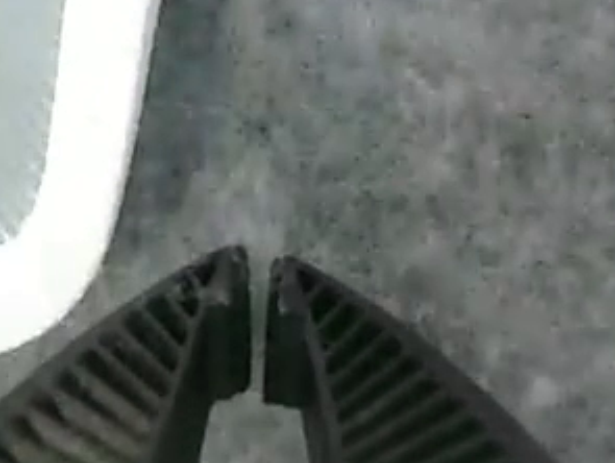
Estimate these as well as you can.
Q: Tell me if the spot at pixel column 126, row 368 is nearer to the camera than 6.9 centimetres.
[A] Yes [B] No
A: B
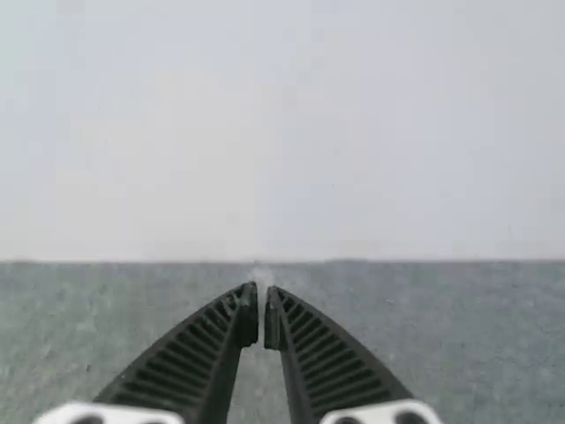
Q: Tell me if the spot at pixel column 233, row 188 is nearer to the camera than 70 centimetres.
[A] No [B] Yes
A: B
